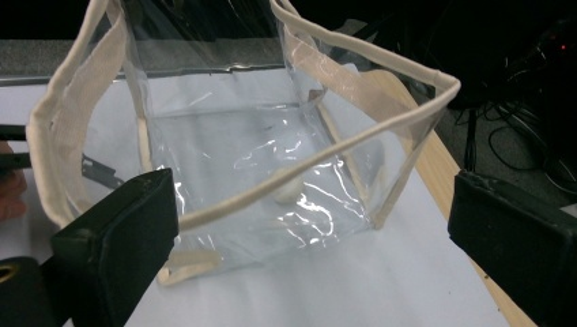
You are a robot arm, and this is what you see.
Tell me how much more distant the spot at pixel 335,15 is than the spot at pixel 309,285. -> It's 110.4 centimetres farther away.
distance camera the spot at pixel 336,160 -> Its depth is about 39.1 centimetres.
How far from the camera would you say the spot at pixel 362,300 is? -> Its depth is about 30.5 centimetres.
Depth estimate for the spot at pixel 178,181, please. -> Estimated at 33.4 centimetres.
